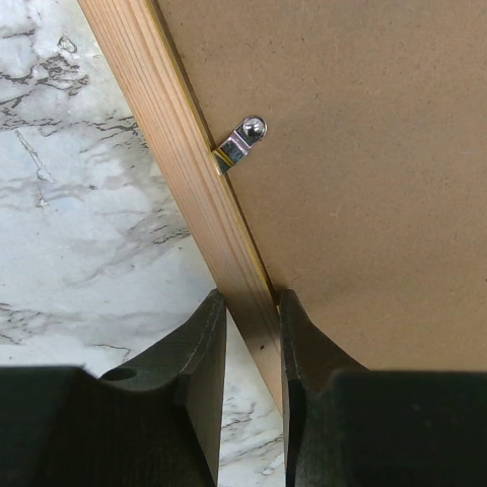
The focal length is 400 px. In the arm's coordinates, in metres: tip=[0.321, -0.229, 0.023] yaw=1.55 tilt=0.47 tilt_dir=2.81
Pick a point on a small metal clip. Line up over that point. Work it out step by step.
Small metal clip: at (247, 134)
Going straight down, the gripper lands at: (252, 290)
Error right in the picture ≈ -0.001 m
Error up in the picture ≈ 0.060 m
Picture right, in the arm's axes = (cos(yaw), sin(yaw)) = (cos(1.55), sin(1.55)) = (0.021, 1.000)
Picture up, in the arm's axes = (-sin(yaw), cos(yaw)) = (-1.000, 0.021)
Move = error right × picture right + error up × picture up = -0.001 × (0.021, 1.000) + 0.060 × (-1.000, 0.021) = (-0.060, 0.000) m
Goal = tip + move = (0.321, -0.229) + (-0.060, 0.000) = (0.261, -0.229) m
Distance to move = √((-0.060)² + 0.000²) = 0.060 m
Lined up before moving (within 0.02 m)? 0.060 ≥ 0.02, so no
